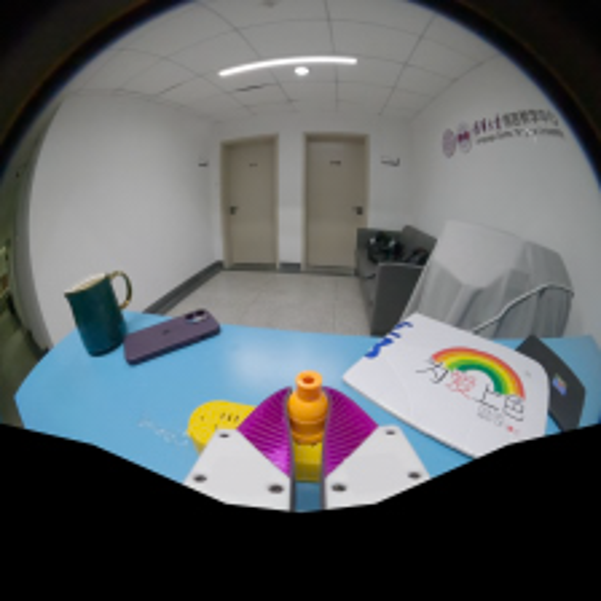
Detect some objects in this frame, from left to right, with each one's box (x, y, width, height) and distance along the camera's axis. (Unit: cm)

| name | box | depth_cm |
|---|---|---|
| purple smartphone | [123, 309, 97, 56] | 35.5 |
| yellow plastic object | [188, 400, 67, 53] | 17.8 |
| yellow plastic object | [292, 443, 30, 40] | 14.3 |
| white rainbow box | [343, 314, 207, 142] | 20.2 |
| gray sofa | [354, 225, 83, 110] | 152.1 |
| black bag | [368, 231, 34, 32] | 240.7 |

